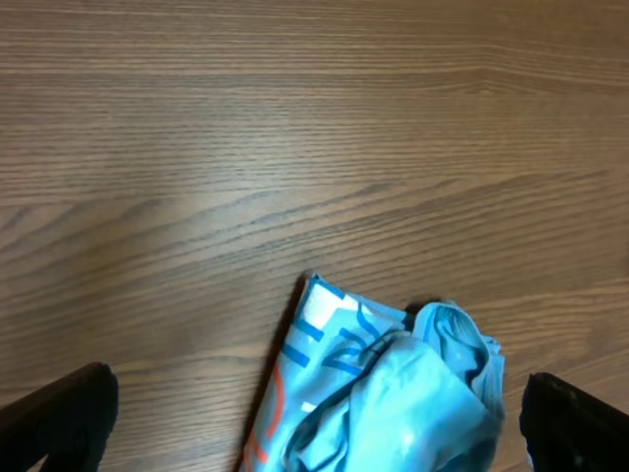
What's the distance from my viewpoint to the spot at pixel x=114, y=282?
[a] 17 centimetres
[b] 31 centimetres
[b]
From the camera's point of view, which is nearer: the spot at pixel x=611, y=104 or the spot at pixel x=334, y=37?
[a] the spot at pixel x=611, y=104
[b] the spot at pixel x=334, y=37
[b]
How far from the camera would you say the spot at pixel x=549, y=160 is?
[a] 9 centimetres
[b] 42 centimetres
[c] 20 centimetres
[b]
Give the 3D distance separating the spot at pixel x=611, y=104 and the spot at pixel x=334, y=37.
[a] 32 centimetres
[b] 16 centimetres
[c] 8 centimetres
[a]
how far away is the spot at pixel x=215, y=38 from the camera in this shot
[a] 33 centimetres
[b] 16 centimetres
[a]
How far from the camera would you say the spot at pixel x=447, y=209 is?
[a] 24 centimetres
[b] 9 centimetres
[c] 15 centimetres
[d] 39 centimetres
[d]
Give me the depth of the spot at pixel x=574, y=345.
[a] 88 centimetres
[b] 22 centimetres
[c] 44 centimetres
[c]
